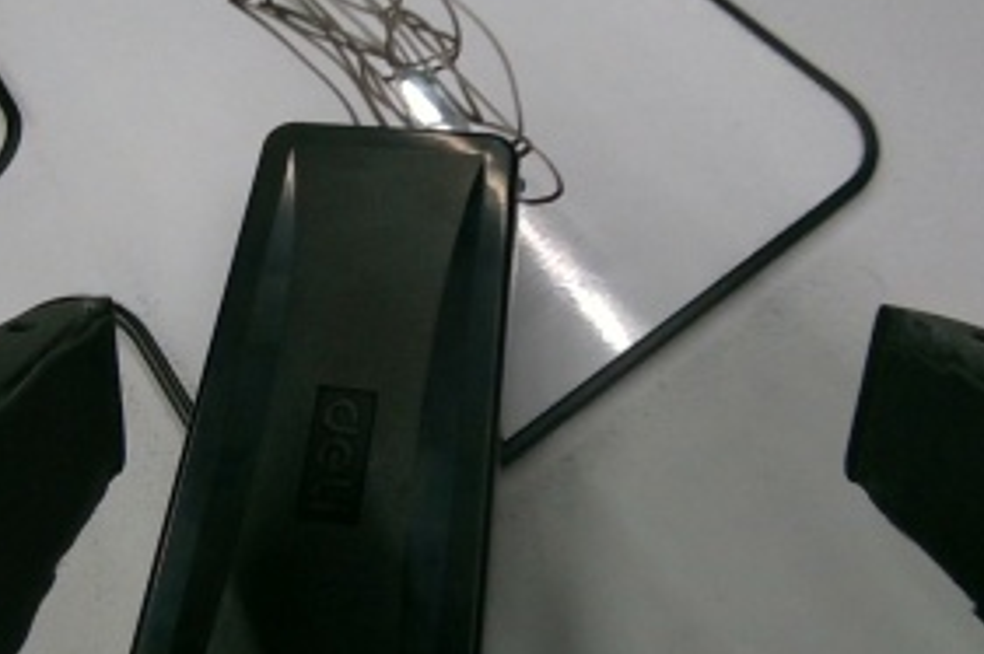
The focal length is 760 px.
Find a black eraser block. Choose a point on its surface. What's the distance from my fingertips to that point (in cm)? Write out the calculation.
Where the fingertips would meet: pixel (465, 309), depth ≈ 11.2 cm
Black eraser block: pixel (316, 589), depth ≈ 10.8 cm
Ahead = object depth − fingertip depth = 10.8 − 11.2 = -0.4 cm
Right of the fingertips ≈ -2.1 cm
Down from the fingertips ≈ 4.0 cm
Straight-line distance = √(ahead² + right² + down²) = √((-0.4)² + (-2.1)² + 4.0²) = 4.5 cm
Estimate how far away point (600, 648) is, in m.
0.130
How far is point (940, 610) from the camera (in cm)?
12.9
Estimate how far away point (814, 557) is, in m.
0.134
